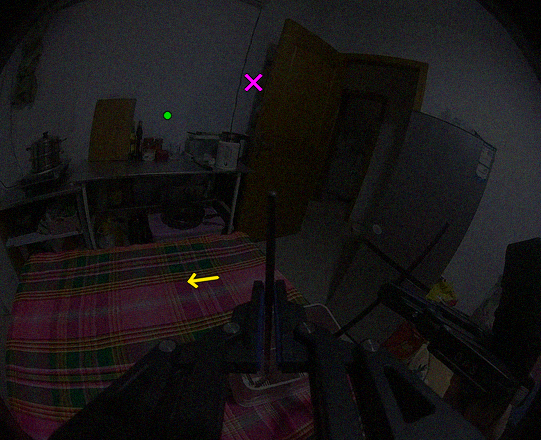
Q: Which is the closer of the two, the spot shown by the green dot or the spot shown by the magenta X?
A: the spot shown by the green dot
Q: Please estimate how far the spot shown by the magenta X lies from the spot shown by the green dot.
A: approximately 76.4 centimetres
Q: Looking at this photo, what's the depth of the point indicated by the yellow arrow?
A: approximately 45.7 centimetres
